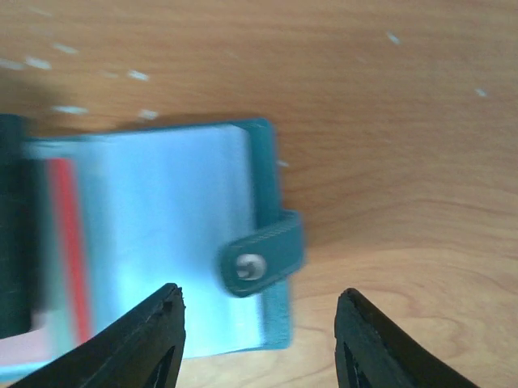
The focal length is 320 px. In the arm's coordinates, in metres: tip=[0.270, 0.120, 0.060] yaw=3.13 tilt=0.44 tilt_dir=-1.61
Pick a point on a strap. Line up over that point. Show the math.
Strap: pixel (263, 258)
Where the gripper would land: (263, 283)
Offset right in the picture ~ 0.000 m
Offset up in the picture ~ 0.008 m
Picture right, in the arm's axes = (cos(yaw), sin(yaw)) = (cos(3.13), sin(3.13)) = (-1.000, 0.012)
Picture up, in the arm's axes = (-sin(yaw), cos(yaw)) = (-0.012, -1.000)
Move = offset right * picture right + offset up * picture up = 0.000 * (-1.000, 0.012) + 0.008 * (-0.012, -1.000) = (0.000, -0.008) m
New position = tip + move = (0.270, 0.120) + (0.000, -0.008) = (0.270, 0.112) m
Distance to move = sqrt(0.000**2 + (-0.008)**2) = 0.008 m
Lined up before the move (within 0.02 m)? 0.008 < 0.02, so yes
